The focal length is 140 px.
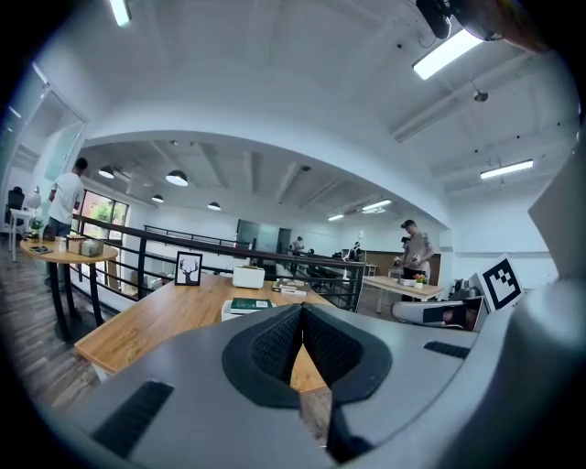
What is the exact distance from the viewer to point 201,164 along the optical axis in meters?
4.003

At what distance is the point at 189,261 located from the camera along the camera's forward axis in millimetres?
685

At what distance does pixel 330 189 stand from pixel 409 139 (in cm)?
285.9

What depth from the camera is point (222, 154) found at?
373.8cm

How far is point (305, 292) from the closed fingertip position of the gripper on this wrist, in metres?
0.911

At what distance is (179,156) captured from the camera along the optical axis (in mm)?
3408

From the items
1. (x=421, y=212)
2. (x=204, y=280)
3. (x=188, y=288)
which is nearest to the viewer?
(x=188, y=288)

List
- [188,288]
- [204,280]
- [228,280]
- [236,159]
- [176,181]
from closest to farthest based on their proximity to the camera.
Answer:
[188,288] < [204,280] < [228,280] < [176,181] < [236,159]

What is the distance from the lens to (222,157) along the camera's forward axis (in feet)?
12.690

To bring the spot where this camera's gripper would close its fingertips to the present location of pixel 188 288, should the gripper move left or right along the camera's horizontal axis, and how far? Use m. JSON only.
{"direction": "left", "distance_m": 0.635}

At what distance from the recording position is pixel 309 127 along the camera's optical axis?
5.133ft

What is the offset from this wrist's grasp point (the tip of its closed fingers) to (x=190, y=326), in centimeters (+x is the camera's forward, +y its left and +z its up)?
(24.8, 37.8, -26.8)

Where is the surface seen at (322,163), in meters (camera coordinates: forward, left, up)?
(1.578, -0.311, 0.869)

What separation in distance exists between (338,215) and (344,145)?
4.191 meters

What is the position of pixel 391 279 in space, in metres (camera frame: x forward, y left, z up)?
(2.083, -1.637, -0.797)

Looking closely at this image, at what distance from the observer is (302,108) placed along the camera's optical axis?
1571 mm

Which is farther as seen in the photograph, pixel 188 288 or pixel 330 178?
pixel 330 178

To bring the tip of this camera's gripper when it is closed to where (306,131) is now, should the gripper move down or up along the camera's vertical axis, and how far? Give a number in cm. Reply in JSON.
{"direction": "up", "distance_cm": 137.4}

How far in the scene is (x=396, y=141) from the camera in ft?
6.924

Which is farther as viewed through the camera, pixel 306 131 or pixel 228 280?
pixel 306 131

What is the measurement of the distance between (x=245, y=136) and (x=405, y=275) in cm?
313.9

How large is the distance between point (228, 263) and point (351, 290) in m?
5.235

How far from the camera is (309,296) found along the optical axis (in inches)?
37.10

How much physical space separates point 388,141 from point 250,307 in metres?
3.173

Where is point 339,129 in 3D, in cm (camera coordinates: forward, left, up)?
(172.0, -61.8, 155.0)

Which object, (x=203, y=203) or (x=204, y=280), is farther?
(x=203, y=203)

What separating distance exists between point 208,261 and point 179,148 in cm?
432.3
